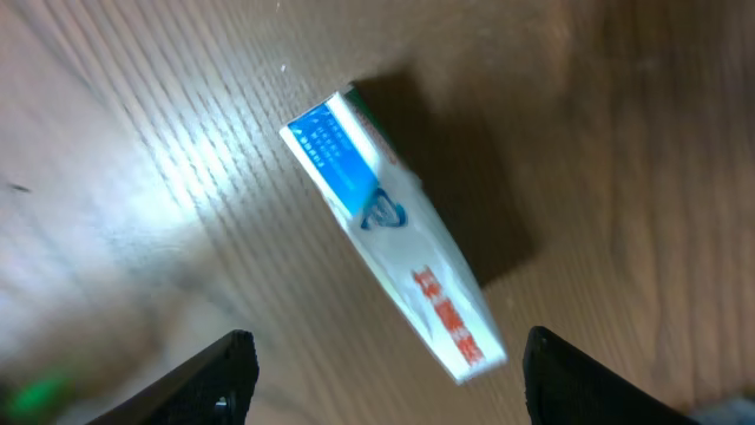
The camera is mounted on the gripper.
Project the fingertip-to-slim box at (383, 211) vector onto the approach axis: how long is it? Answer in a sentence.
To be level with the slim box at (383, 211), the gripper must still advance 4.6 centimetres.
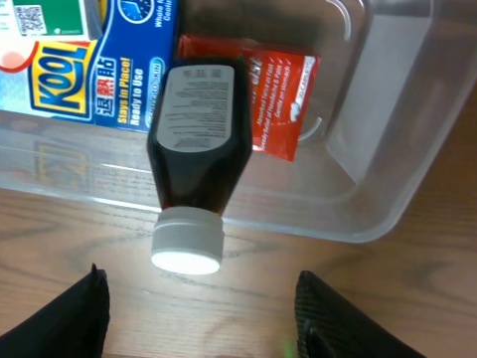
Project the fingertip-to-container at (404, 49) vector onto the approach axis: how long is it? Answer in a sentence.
To be level with the container at (404, 49), the gripper must still advance 10.8 centimetres.
